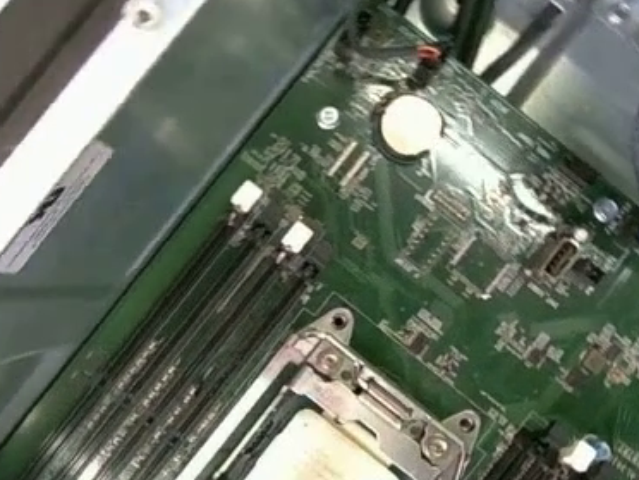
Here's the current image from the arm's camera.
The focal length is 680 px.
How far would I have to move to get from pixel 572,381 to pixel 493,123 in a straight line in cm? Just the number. 9.3
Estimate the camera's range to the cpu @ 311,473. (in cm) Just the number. 22.0
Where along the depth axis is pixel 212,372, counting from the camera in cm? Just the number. 22.6
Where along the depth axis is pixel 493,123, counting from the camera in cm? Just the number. 24.2
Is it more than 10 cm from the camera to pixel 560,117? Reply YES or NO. YES.
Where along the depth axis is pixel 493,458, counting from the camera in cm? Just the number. 23.3
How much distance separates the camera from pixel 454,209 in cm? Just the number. 23.8
